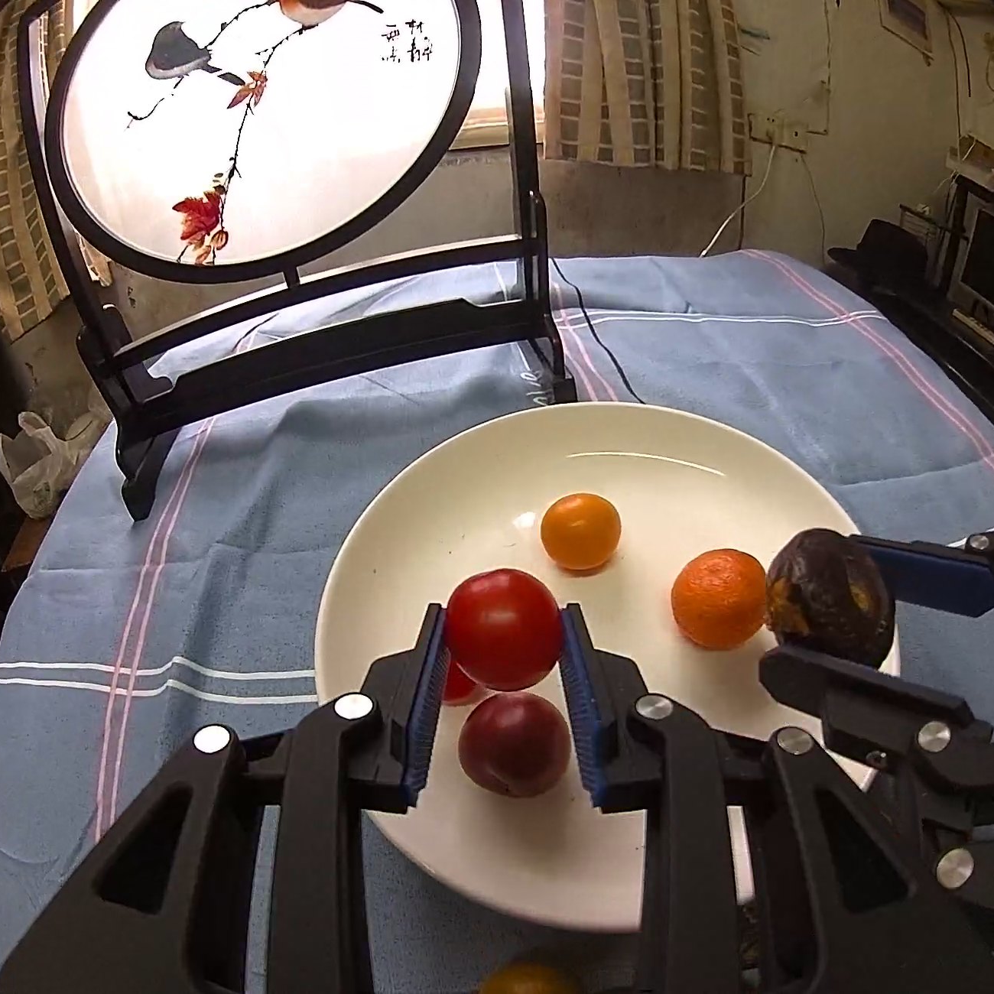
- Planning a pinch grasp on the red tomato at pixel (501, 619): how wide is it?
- 0.028 meters
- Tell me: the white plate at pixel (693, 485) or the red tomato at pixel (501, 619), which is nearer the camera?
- The red tomato
